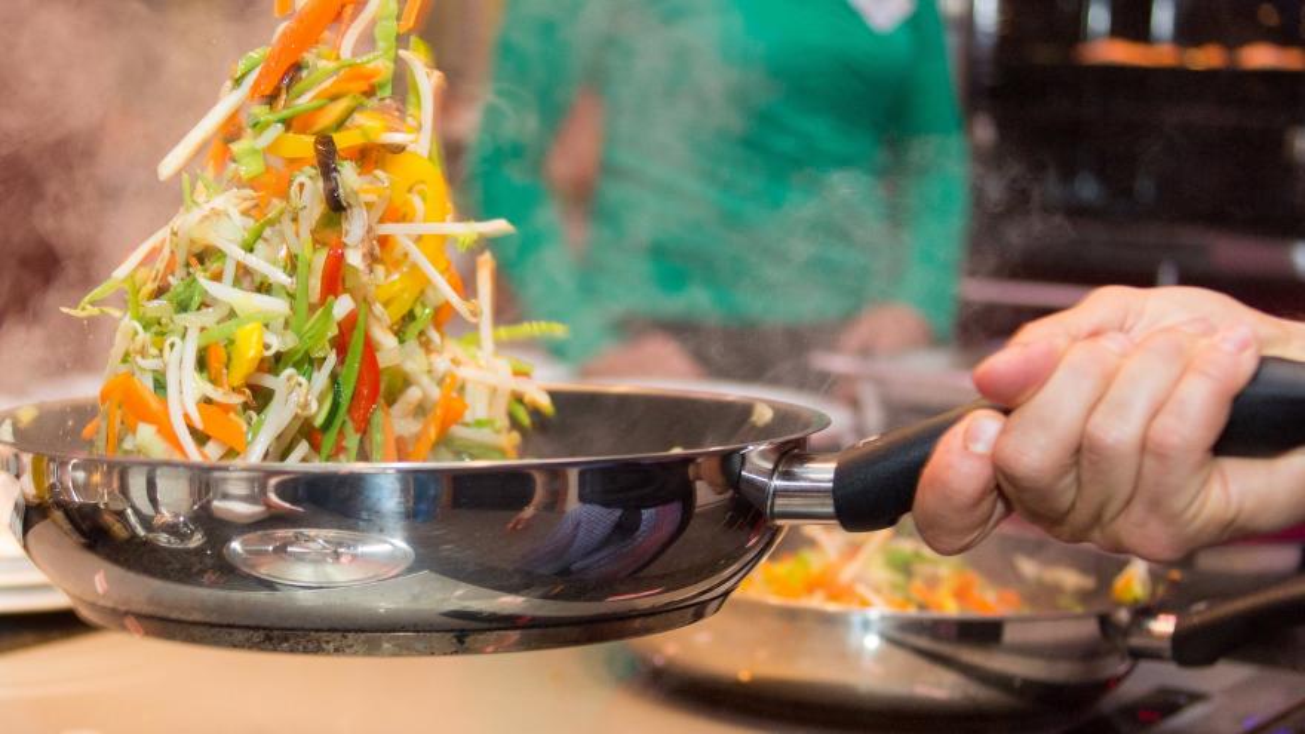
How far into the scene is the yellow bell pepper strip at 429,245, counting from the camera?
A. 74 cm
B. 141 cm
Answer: A
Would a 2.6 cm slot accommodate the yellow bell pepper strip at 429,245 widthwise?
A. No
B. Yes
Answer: B
